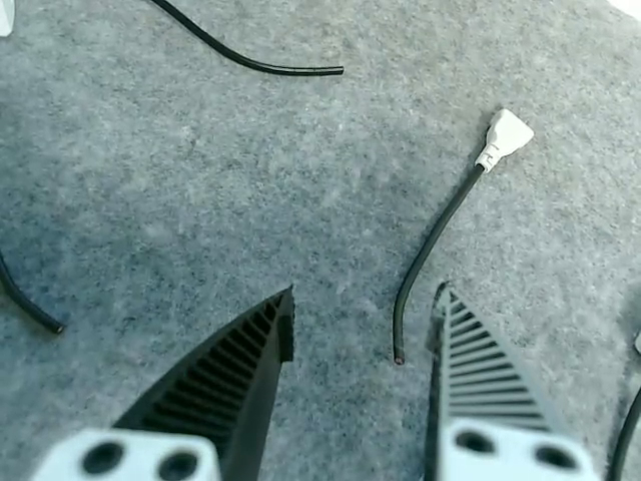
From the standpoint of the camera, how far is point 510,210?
0.245m

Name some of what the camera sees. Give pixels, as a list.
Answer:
- loose plug (506,133)
- black cable (436,229)

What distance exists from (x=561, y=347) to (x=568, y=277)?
3.8 centimetres

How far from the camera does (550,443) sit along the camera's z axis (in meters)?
0.075

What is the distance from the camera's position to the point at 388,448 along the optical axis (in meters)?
0.188

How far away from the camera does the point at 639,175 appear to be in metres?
0.247

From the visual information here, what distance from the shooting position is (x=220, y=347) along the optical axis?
0.107 m

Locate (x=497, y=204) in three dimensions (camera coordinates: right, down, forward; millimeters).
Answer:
(97, -19, 248)

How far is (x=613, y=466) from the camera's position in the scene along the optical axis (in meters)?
0.164

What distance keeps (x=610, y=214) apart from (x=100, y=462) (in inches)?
9.83

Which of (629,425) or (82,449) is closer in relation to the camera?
(82,449)

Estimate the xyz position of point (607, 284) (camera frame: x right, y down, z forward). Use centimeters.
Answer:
(13.3, 2.1, 21.0)

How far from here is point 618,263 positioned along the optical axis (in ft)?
0.709

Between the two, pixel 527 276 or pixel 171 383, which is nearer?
pixel 171 383

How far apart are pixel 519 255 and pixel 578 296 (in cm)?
3.2

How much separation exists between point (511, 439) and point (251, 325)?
0.065 m

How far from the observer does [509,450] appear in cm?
7.3

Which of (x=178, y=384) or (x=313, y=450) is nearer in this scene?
(x=178, y=384)
